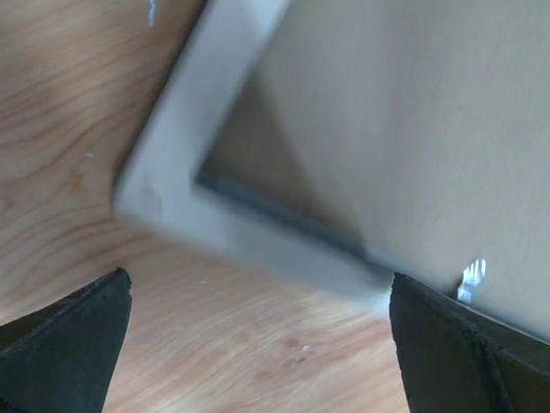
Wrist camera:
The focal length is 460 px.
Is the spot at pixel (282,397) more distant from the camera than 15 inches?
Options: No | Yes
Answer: No
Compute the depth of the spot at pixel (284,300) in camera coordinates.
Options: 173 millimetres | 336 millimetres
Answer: 173 millimetres
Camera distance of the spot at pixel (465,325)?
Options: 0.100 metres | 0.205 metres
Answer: 0.100 metres
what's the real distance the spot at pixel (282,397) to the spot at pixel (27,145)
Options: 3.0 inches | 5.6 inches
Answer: 5.6 inches
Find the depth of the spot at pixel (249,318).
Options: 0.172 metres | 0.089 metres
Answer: 0.172 metres
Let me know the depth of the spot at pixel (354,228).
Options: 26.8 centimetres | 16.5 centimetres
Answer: 16.5 centimetres
